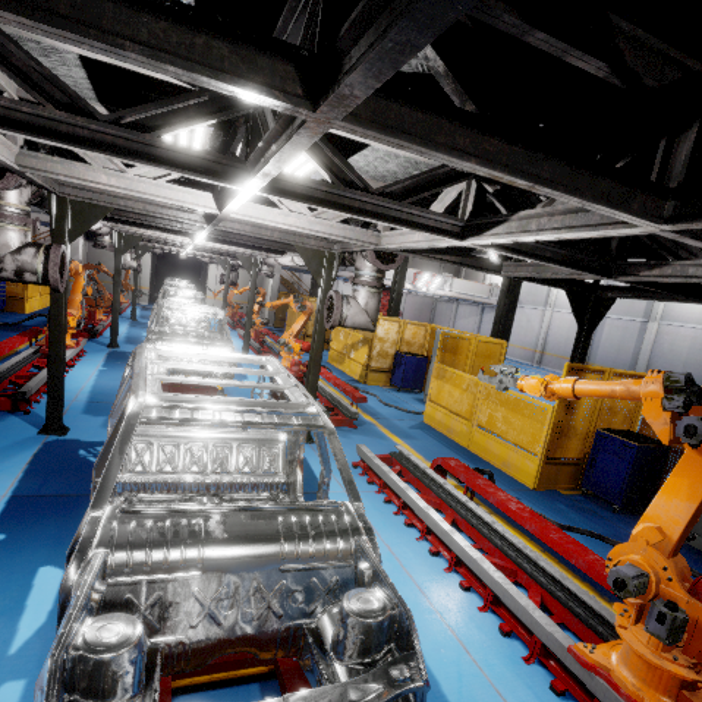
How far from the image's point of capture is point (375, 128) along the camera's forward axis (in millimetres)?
1983

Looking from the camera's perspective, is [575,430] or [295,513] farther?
[575,430]

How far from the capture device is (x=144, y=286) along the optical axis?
30611 millimetres

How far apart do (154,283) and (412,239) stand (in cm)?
3698

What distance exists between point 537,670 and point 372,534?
2076 millimetres

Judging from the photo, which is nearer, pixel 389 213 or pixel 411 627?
pixel 411 627

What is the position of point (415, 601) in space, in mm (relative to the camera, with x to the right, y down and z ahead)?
(620, 2416, 4272)

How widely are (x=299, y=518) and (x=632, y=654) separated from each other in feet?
8.22

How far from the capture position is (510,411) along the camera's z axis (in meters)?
8.64

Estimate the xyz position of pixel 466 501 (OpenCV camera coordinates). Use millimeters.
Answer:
(1511, 1985, 5893)

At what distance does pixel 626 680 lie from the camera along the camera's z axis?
2969 millimetres

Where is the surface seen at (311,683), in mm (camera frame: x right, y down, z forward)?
(-229, 1937, 2563)

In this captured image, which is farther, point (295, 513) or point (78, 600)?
point (295, 513)

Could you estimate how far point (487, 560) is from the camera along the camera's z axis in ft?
14.7

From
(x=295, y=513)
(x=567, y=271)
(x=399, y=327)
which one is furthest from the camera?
(x=399, y=327)

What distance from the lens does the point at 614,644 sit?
332 cm

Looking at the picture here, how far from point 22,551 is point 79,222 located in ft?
15.0

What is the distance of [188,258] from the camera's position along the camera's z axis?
3914 cm

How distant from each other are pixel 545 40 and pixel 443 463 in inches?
218

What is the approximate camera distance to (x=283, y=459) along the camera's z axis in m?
5.27

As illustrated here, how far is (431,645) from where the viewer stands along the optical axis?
371 centimetres

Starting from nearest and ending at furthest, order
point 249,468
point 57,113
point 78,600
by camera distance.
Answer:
point 78,600 < point 57,113 < point 249,468

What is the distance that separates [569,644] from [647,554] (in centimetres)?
96
